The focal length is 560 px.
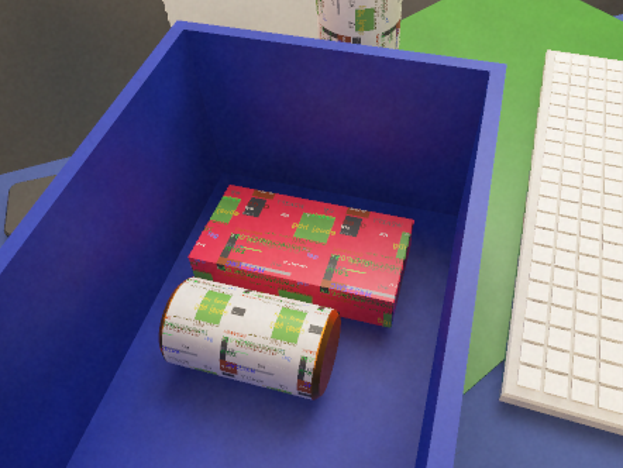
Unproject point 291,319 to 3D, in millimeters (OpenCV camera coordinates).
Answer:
(-14, 59, 400)

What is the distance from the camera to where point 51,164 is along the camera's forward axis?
1.998 ft

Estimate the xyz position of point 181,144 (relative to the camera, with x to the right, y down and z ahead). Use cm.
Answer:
(-11.0, -7.6, 48.0)

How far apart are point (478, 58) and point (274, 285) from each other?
0.403 metres

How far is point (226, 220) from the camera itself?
0.489 m

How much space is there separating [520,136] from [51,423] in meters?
0.497

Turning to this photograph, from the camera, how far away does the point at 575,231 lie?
48.9 centimetres

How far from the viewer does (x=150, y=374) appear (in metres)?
0.454

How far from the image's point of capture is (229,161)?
0.561 m

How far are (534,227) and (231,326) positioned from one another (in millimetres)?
282

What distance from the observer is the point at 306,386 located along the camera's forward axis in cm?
39.3

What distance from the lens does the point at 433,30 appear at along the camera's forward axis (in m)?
0.707

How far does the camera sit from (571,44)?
673mm

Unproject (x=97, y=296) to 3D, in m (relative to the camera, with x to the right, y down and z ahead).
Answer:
(-0.151, 0.044, 0.409)

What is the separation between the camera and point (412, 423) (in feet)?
1.366
